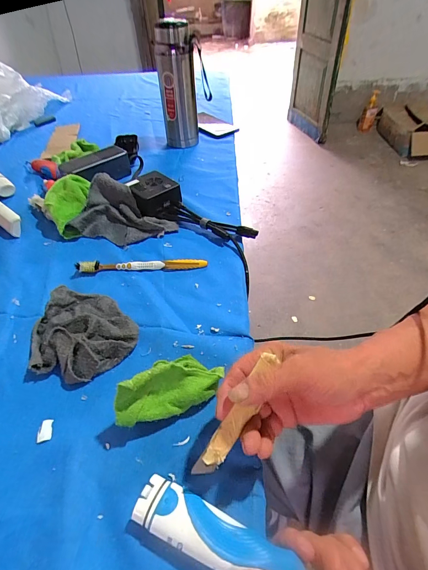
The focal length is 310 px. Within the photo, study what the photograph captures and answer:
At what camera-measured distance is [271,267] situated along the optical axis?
1.348 metres

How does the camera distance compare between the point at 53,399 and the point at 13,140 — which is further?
the point at 13,140

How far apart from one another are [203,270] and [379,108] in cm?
223.7

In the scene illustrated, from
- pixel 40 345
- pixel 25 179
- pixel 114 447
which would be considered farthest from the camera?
pixel 25 179

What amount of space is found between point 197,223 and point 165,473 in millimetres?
359

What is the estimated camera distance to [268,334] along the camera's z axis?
112.3 cm

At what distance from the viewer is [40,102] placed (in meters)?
0.899

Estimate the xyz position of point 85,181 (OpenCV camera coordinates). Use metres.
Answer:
(-0.227, -0.182, 0.552)

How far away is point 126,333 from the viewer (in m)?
0.367

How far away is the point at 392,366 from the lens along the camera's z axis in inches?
10.70

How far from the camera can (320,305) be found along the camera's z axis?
1.198m

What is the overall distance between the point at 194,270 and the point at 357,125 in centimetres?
221.9

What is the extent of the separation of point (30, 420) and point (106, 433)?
0.080 m

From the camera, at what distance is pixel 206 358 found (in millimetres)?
351

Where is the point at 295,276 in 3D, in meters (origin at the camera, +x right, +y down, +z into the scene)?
(0.338, -0.036, 1.304)

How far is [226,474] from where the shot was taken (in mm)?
272

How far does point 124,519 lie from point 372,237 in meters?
1.494

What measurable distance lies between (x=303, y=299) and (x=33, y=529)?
1.095 m

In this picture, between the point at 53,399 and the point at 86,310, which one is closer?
the point at 53,399

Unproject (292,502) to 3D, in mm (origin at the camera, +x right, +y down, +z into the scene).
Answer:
(94, 260, 375)

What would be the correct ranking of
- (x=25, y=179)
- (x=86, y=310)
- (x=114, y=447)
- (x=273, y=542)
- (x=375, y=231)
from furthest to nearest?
(x=375, y=231)
(x=25, y=179)
(x=86, y=310)
(x=114, y=447)
(x=273, y=542)

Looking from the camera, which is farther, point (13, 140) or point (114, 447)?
point (13, 140)

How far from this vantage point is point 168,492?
0.813ft
